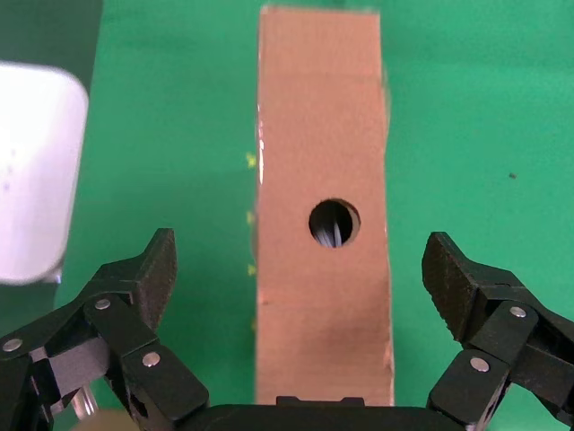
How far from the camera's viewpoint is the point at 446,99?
0.378 m

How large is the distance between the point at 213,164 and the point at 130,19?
0.593ft

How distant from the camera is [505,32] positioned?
383mm

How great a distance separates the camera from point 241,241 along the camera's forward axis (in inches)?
14.46

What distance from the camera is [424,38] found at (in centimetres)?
38.6

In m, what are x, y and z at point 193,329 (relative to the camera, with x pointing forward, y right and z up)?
(0.358, -0.087, -0.106)

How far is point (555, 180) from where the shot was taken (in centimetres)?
36.3

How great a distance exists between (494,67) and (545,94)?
5.3 cm

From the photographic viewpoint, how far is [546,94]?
0.373 meters

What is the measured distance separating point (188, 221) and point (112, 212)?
7.7 cm

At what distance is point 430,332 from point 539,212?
14.8 centimetres

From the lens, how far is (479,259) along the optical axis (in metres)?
0.357

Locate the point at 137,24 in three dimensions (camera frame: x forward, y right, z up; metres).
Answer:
(0.401, -0.155, 0.197)

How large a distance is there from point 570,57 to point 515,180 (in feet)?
0.435

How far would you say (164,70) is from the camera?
1.289 ft

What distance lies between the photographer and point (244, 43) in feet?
1.286

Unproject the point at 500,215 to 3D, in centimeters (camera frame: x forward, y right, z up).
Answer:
(36.1, 19.5, 0.0)

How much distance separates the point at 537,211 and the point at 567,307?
8.8cm
